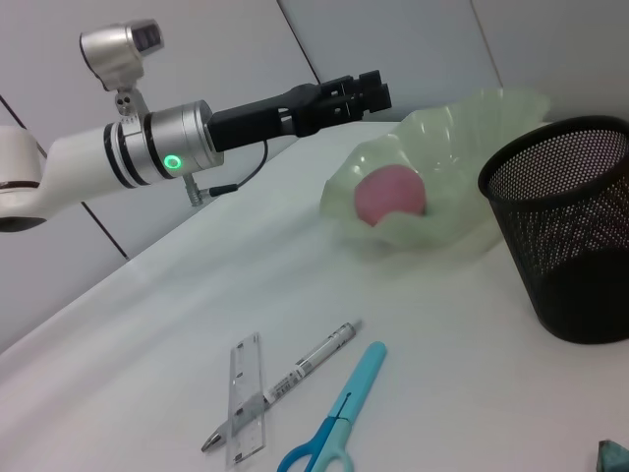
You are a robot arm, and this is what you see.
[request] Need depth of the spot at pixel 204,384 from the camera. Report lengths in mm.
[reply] 500
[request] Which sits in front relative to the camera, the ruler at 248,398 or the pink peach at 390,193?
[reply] ruler
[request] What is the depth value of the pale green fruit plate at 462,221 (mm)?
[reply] 488
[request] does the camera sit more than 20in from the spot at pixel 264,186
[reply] yes
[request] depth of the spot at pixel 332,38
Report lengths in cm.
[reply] 85.5
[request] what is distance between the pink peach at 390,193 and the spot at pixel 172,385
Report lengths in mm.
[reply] 254
